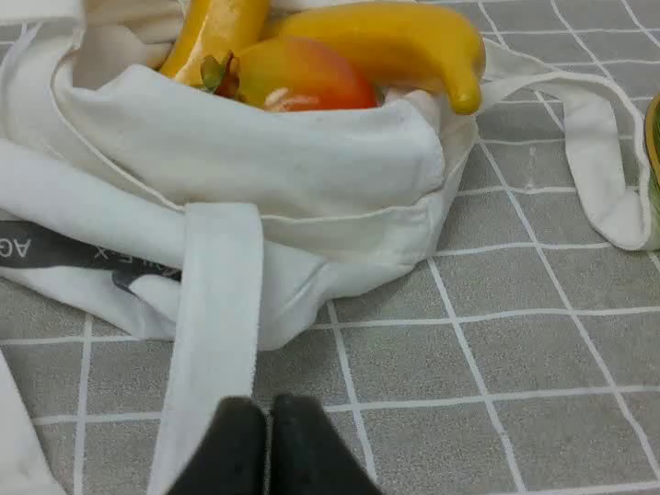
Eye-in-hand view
Judging from the image, how far is the bag at <250, 158> from the point at <236, 95>? Round it. Use a full sentence. Answer: The actual distance between the bag at <250, 158> and the point at <236, 95> is close to 4 cm.
Guess how far the bag at <250, 158> is from the lens. Round it. Use a full sentence. Answer: Relative to the camera, the bag at <250, 158> sits at a depth of 30 cm.
Does the gap between the lens and the point at <482, 426> exceed 70 cm? Reply YES or NO. Answer: NO
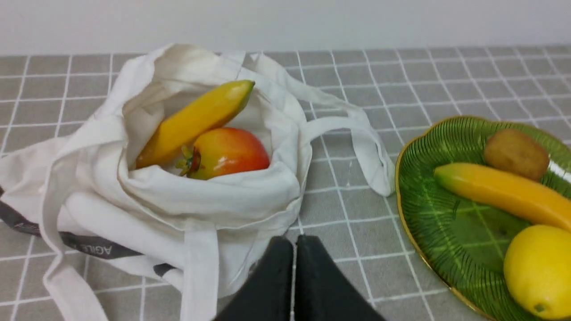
Judging from the image, how far is the red fruit at <228, 151> from the point at <434, 41>? Round it. Use a full sentence. Answer: The actual distance between the red fruit at <228, 151> and the point at <434, 41> is close to 41 cm.
Guess how far the banana at <196, 120> is from the lens. Round it. Use a full sentence. Answer: Relative to the camera, the banana at <196, 120> sits at a depth of 37 cm.
Does the gap between the lens and the red fruit at <228, 151> exceed 70 cm? Reply YES or NO. Answer: NO
